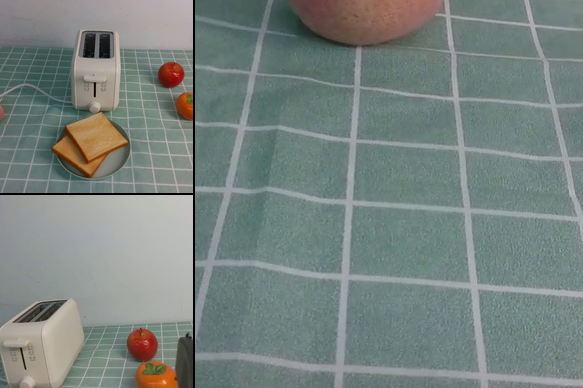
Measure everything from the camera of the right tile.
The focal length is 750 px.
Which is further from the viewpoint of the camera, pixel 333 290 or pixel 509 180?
pixel 509 180

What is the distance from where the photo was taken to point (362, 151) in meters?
0.31

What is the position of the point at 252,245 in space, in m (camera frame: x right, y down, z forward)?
(-0.047, 0.018, 0.262)

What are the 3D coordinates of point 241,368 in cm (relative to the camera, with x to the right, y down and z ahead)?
(-4.4, 5.2, 22.5)

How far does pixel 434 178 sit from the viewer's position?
307 millimetres

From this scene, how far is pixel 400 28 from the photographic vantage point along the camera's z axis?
1.158ft

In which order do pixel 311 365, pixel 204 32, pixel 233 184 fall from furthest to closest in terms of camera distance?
pixel 204 32 → pixel 233 184 → pixel 311 365

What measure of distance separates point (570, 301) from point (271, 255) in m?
0.11

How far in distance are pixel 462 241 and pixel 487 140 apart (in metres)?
0.07

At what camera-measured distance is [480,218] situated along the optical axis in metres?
0.29

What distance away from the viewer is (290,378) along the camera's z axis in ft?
0.74

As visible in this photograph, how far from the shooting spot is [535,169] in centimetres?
32.4

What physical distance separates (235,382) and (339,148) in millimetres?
117

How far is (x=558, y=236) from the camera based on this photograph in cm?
29.6

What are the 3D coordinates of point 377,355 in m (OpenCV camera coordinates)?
(-0.004, 0.052, 0.238)

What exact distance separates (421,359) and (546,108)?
165 mm

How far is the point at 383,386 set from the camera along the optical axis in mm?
230

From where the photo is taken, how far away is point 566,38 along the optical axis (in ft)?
1.35

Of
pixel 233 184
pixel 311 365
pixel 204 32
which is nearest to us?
pixel 311 365

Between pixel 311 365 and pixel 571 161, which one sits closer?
pixel 311 365

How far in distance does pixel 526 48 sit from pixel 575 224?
0.425ft

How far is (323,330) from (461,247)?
67 millimetres

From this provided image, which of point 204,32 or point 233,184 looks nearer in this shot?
point 233,184
